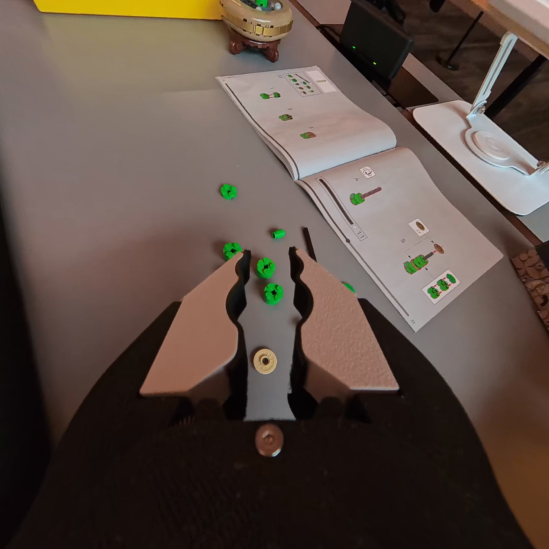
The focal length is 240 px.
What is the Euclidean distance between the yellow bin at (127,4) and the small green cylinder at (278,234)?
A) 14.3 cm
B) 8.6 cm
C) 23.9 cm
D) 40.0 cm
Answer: D
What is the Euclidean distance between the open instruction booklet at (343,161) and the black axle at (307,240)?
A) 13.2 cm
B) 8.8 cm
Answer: A
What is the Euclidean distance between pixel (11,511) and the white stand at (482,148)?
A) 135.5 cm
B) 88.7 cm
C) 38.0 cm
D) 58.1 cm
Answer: D
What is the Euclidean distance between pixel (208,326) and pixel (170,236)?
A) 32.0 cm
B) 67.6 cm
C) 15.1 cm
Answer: C
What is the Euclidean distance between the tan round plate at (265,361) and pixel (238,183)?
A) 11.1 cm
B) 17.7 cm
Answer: B
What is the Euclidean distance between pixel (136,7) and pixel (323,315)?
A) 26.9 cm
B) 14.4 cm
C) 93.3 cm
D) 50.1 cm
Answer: D
